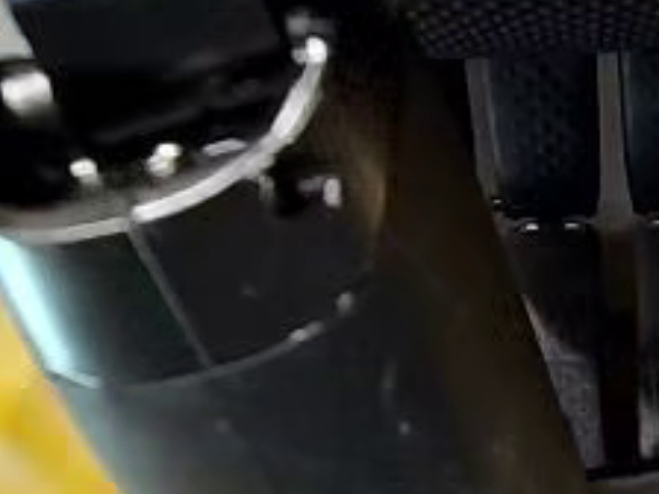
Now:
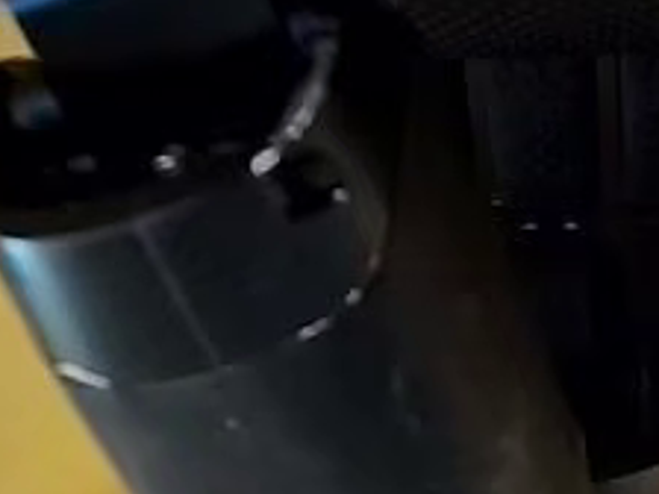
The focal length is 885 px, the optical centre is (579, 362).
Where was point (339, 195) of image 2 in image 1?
on the gripper
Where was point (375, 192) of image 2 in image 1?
on the gripper
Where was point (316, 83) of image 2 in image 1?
on the gripper
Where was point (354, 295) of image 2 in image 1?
on the gripper
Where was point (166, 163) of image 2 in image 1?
on the gripper
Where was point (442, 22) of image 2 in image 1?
on the gripper
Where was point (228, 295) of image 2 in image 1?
on the gripper
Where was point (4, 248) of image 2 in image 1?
on the gripper
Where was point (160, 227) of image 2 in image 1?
on the gripper
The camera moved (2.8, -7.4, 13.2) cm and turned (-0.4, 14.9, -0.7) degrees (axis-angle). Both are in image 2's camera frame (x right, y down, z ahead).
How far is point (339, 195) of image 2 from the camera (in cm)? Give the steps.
In image 1: it moves with the camera, so can't triangulate
Estimated depth ≈ 5.0 cm
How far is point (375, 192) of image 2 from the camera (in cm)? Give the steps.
In image 1: it moves with the camera, so can't triangulate
Estimated depth ≈ 5.3 cm
